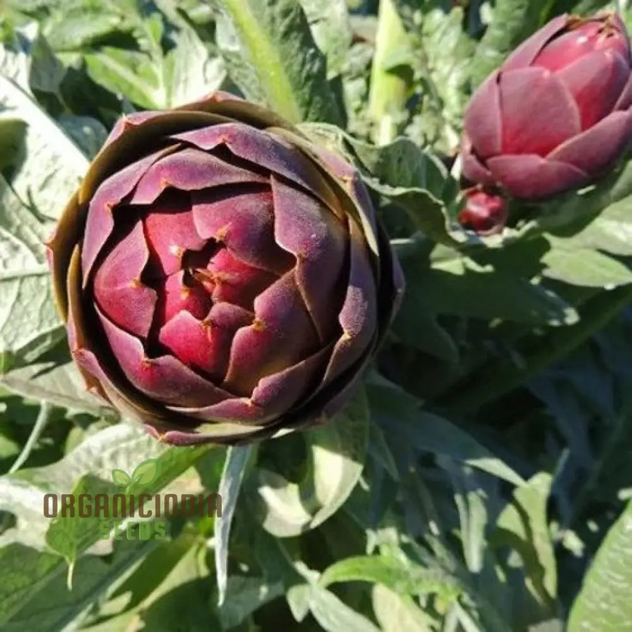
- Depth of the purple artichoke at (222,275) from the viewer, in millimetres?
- That's 468 millimetres.
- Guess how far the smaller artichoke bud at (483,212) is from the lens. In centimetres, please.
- Roughly 55.1 centimetres from the viewpoint.
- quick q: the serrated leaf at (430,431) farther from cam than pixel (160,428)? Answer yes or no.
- yes
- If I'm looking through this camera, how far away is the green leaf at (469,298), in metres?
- The camera is 0.561 metres from the green leaf at (469,298).
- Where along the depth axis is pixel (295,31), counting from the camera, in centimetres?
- Close to 52.1 centimetres.
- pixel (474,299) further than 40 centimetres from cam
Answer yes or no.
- yes
